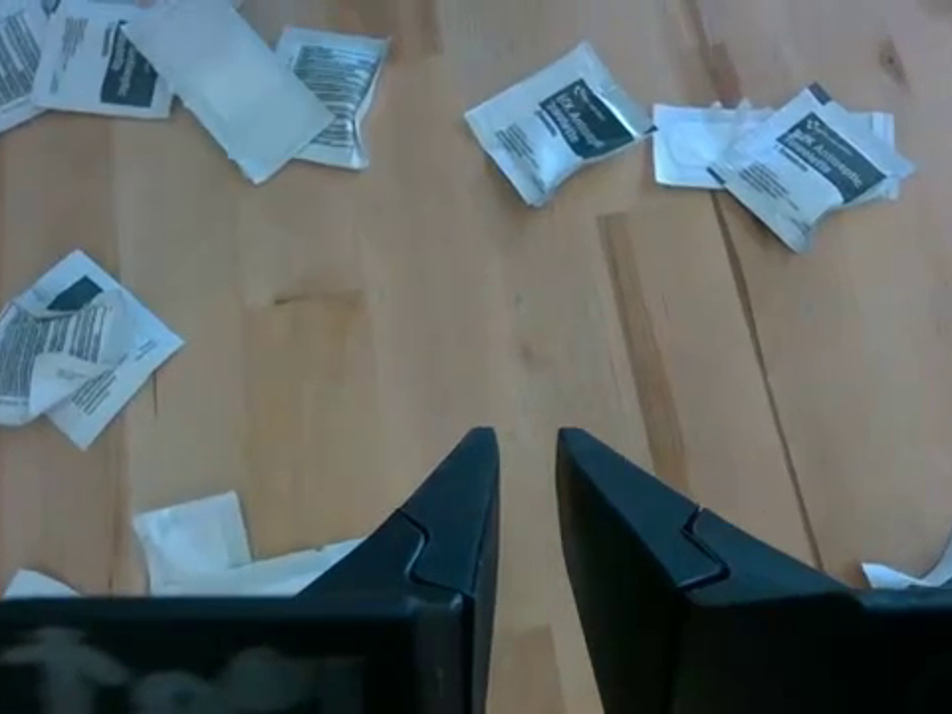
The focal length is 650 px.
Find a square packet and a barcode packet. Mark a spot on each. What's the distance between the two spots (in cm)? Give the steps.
Square packet: pixel (806, 165), depth ≈ 23.4 cm
Barcode packet: pixel (564, 119), depth ≈ 24.5 cm
Gap across the image ≈ 8.9 cm
Depth gap = 24.5 - 23.4 = 1.1 cm
Distance = sqrt(gap across the image^2 + depth gap^2) = sqrt(8.9^2 + 1.1^2) = 9.0 cm
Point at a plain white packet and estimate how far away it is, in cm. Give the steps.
Pixel: (258, 110)
Edge pixels: (189, 108), (264, 42)
Size in the image = sqrt((264 - 189)^2 + (108 - 42)^2) = 100 px
Physical size ≈ 3.9 cm
Depth = focal length * physical size / size in the image = 650 * 3.9 / 100 = 25.4 cm
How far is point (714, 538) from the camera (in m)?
0.069
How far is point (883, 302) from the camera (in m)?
0.226
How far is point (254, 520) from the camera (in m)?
0.214
